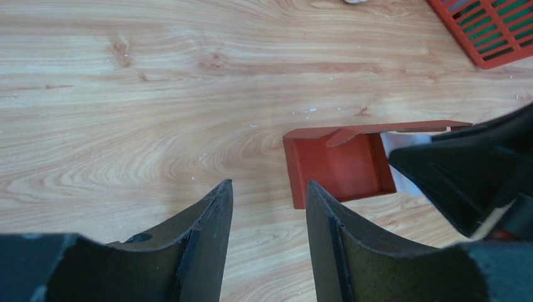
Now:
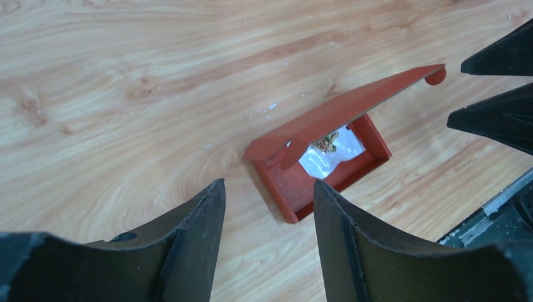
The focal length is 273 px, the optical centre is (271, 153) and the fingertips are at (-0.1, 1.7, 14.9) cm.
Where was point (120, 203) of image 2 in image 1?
[171, 151]
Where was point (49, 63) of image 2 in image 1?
[145, 18]
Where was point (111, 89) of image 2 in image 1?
[188, 55]
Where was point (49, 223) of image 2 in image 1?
[111, 149]
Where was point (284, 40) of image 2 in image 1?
[334, 59]
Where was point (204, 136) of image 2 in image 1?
[253, 116]
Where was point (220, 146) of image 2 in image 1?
[263, 129]
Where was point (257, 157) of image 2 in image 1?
[291, 146]
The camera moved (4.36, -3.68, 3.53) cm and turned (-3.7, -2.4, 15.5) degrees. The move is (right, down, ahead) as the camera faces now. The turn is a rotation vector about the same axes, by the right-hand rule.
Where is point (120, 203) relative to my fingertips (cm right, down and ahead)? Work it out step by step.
In image 1: (171, 151)
Lens distortion: small
Corrected for the turn = (171, 151) rotated by (3.7, 2.4, -15.5) degrees = (184, 159)
Parallax in x = 184 - 120 = 64 px
Pixels from centre = 184 - 271 = -87 px
Depth = (focal length × move right - pixels from centre × move ahead) / parallax = (273 × 4.36 - (-87) × 3.53) / 64 = (1190.28 - (-307.11)) / 64 = 1497.39 / 64 = 23.4 cm
Right of the camera = (x - centre x) × depth / focal length = (120 - 271) × 23.4 / 273 = -12.9 cm
Down from the camera = (y - centre y) × depth / focal length = (203 - 153) × 23.4 / 273 = 4.3 cm
From the fingertips = (right, down, depth) - fingertips = (-12.9, 4.3, 23.4) - (-0.1, 1.7, 14.9) = (-12.8, 2.6, 8.5) cm
Between the fingers? no
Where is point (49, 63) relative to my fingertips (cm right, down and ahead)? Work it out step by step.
In image 1: (145, 18)
Lens distortion: small
Corrected for the turn = (145, 18) rotated by (3.7, 2.4, -15.5) degrees = (121, 37)
Parallax in x = 121 - 49 = 72 px
Pixels from centre = 121 - 271 = -150 px
Depth = (focal length × move right - pixels from centre × move ahead) / parallax = (273 × 4.36 - (-150) × 3.53) / 72 = (1190.28 - (-529.5)) / 72 = 1719.78 / 72 = 23.9 cm
Right of the camera ≈ -19.7 cm
Down from the camera ≈ -8.0 cm
From the fingertips = (right, down, depth) - fingertips = (-19.7, -8.0, 23.9) - (-0.1, 1.7, 14.9) = (-19.6, -9.7, 9.0) cm
Between the fingers? no
